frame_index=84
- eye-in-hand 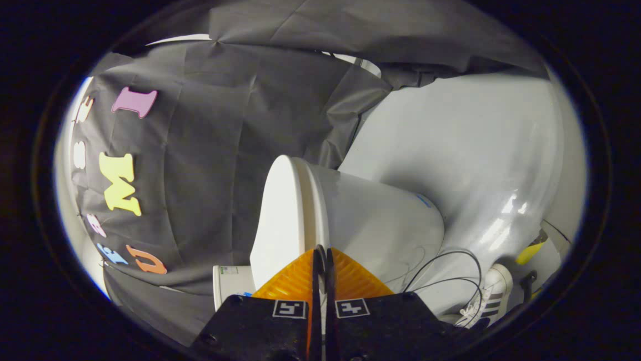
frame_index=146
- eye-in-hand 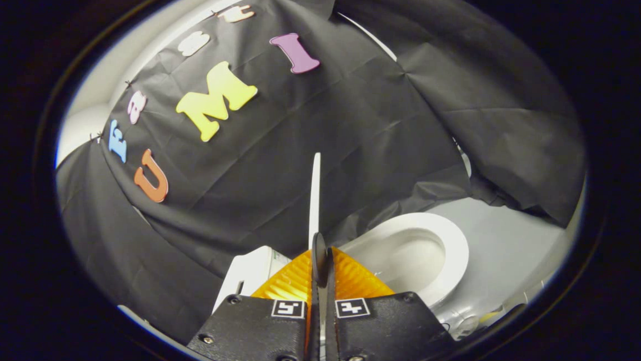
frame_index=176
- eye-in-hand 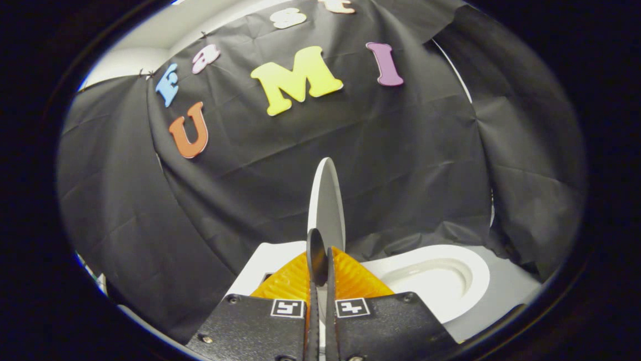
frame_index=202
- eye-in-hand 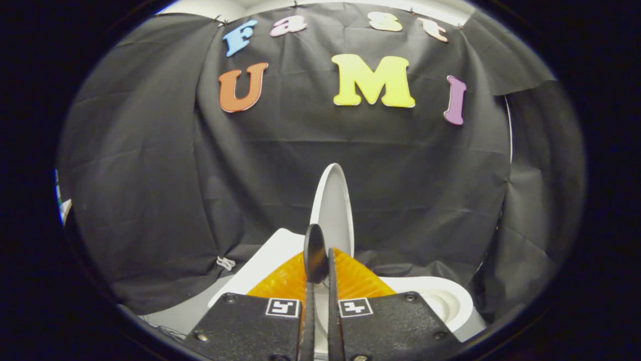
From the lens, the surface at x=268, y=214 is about 1.069 m away.
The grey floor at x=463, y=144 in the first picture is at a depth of 0.380 m.
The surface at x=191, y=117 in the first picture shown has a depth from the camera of 0.644 m.
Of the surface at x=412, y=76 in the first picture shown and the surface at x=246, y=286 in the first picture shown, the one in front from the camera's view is the surface at x=246, y=286 in the first picture shown.
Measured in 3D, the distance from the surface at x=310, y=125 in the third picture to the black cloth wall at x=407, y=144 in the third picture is 0.518 m.
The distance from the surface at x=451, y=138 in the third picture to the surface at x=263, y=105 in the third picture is 1.027 m.
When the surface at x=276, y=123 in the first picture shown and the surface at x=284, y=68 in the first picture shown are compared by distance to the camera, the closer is the surface at x=284, y=68 in the first picture shown.
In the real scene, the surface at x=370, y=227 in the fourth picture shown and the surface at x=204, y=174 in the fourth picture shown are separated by 1.127 m, point to point.
